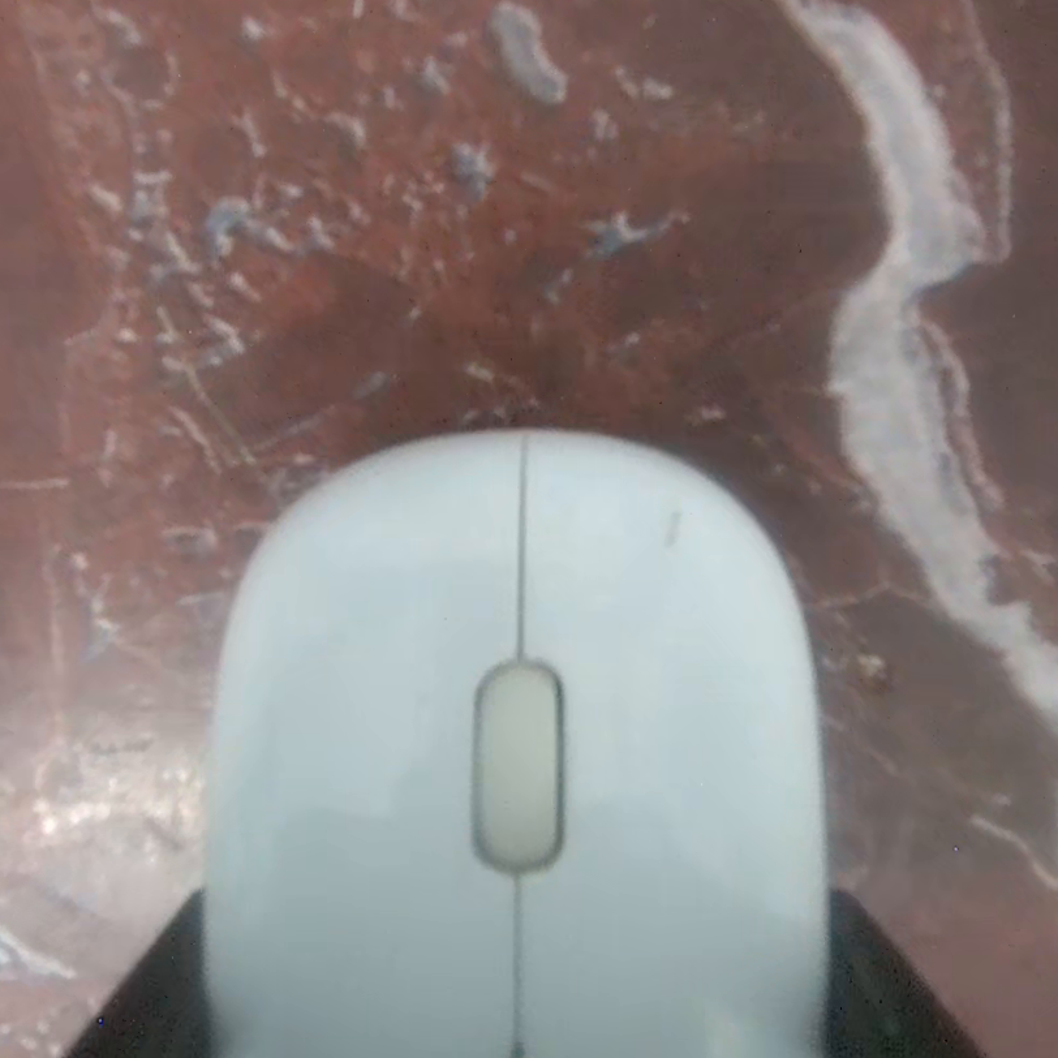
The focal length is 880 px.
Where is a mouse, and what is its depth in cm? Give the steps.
Position in the image: (523, 876)
Edges: (209, 828), (824, 828)
Span in pixels = 824 - 209 = 615 px
Physical span ≈ 5.3 cm
Distance = focal length * physical span / span in pixels = 880 * 5.3 / 615 = 7.6 cm
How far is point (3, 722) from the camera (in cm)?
10.1
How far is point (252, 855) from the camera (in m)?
0.074
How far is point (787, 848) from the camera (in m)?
0.074
